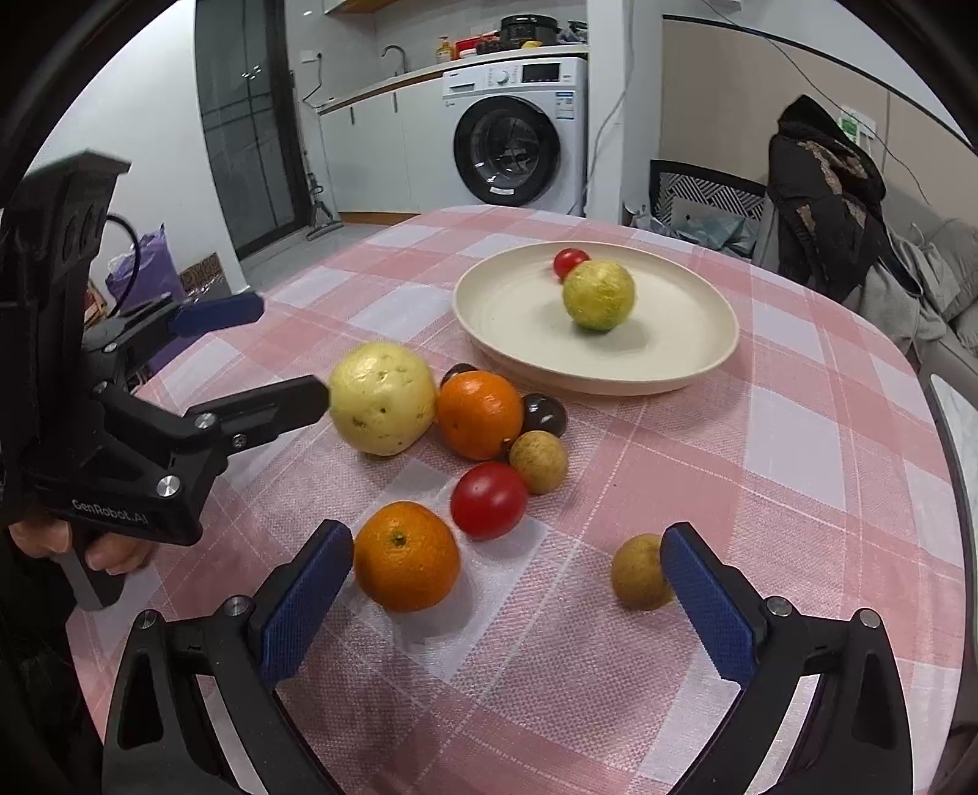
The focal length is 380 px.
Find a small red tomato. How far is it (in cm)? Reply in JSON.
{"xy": [490, 495], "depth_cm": 13.6}
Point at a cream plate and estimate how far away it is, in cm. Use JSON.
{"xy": [680, 332], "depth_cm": 24.3}
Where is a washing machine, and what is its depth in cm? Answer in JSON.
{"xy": [514, 117], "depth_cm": 113.3}
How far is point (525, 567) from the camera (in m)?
0.140
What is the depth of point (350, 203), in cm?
216.1
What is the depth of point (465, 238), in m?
0.403
